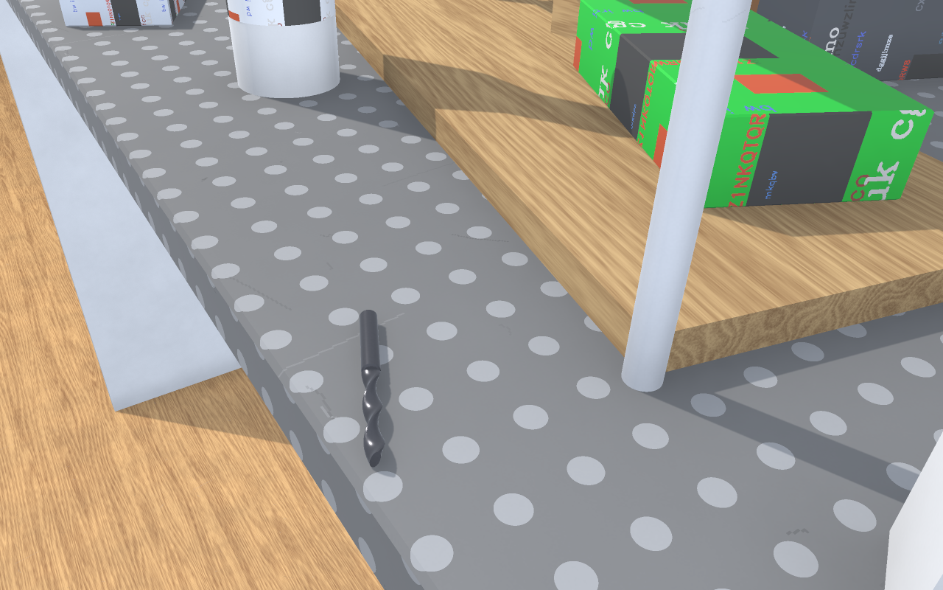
1. How far from the camera would you say the box located at column 773, row 113 is?
27.6 centimetres.
2. What's the distance from my viewpoint to the surface at column 599, row 329?
25.4 centimetres.
3. Does the surface at column 581, row 304 or the surface at column 142, row 264 sit farther from the camera?
The surface at column 142, row 264.
4. Distance of the surface at column 581, row 304 relative to the surface at column 200, row 427?
102.3 centimetres.
5. What distance is the surface at column 514, row 155 from the camera at?
33.0 centimetres.
